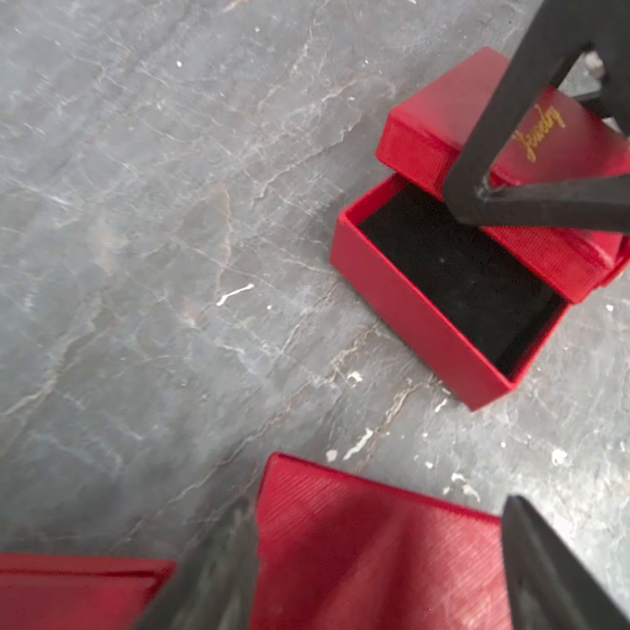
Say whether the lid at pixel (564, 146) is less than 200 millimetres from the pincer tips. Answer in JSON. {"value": true}
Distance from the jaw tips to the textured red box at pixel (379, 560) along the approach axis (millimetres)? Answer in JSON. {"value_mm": 7}
